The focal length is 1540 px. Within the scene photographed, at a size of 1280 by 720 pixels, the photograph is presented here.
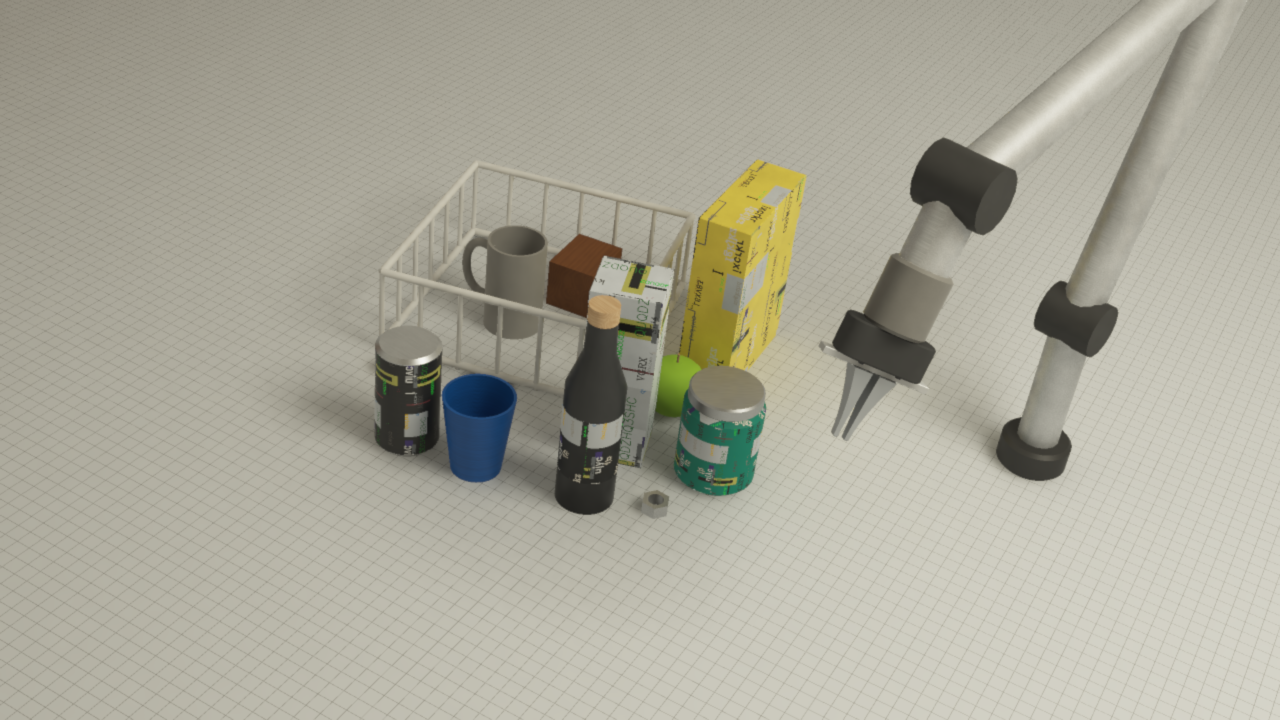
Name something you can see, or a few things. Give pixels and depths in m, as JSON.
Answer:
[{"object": "cup", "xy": [477, 435], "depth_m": 1.499}, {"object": "bottle", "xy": [592, 416], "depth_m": 1.451}]

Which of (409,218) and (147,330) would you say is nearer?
(147,330)

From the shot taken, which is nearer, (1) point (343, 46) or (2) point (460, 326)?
(2) point (460, 326)

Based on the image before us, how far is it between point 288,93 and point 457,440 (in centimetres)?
87.5

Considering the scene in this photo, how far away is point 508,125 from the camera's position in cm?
217.6

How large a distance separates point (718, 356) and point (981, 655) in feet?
1.435

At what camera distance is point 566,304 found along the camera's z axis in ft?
5.926

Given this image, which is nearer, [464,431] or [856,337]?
[856,337]

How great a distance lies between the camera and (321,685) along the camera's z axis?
4.300 feet

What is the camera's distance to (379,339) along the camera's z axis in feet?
4.980

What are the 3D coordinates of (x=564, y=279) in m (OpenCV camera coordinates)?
(-0.088, -0.094, 1.789)

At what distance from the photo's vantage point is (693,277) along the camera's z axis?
64.29 inches

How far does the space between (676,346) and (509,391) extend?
302 mm

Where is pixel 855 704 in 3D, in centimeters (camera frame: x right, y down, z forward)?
(19.0, 30.3, 135.6)

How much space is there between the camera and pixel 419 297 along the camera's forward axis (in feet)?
5.431

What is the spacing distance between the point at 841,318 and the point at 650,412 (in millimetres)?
385

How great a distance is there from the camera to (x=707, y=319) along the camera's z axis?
5.420ft

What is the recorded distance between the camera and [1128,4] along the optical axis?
2.814 meters
